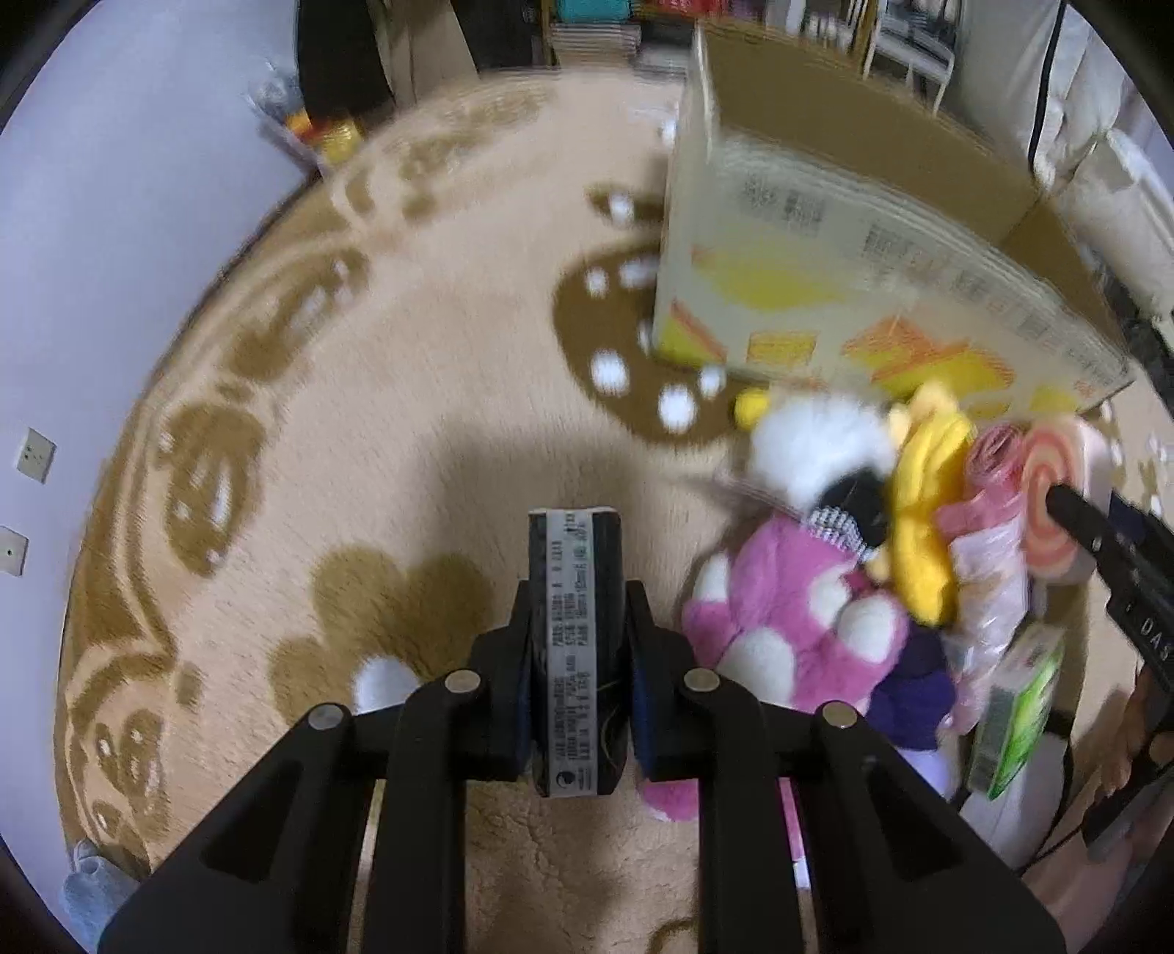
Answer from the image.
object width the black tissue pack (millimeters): 18
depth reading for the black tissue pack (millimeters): 83
